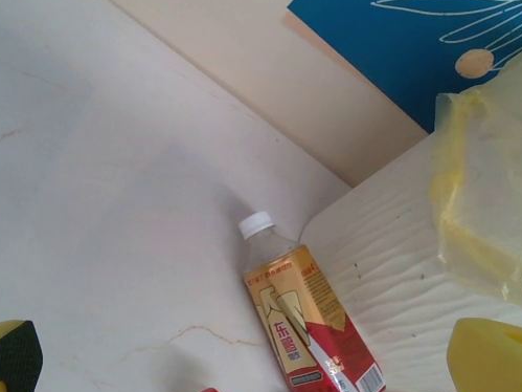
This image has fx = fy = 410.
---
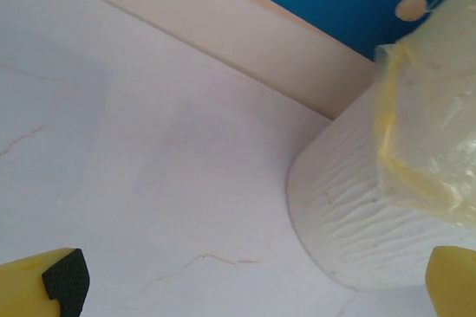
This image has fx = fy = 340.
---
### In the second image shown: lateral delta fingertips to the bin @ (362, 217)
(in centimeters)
10.9 cm to the right

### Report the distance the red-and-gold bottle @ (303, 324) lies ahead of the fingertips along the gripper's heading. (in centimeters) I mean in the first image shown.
Approximately 18.0 cm

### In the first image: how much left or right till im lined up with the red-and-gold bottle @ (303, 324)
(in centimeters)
5.1 cm to the right

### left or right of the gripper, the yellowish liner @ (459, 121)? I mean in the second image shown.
Right

